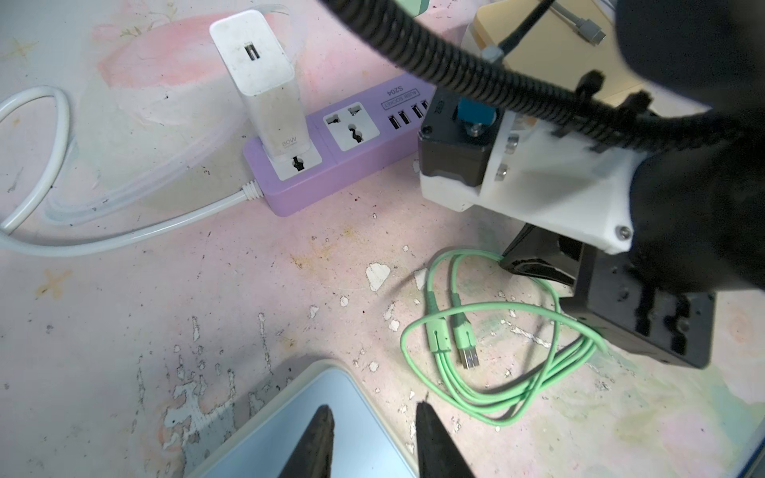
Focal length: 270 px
Q: Which word, left or right, makes 'the white charger is not to the ___ of the gripper' true from the camera's view? Format: JSON
A: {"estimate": "right"}
Q: If you scatter-plot the objects' pixel coordinates on matplotlib's default y-up axes without inverting them, which of the white charger or the purple power strip is plotted lower? Format: JSON
A: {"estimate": "the white charger"}
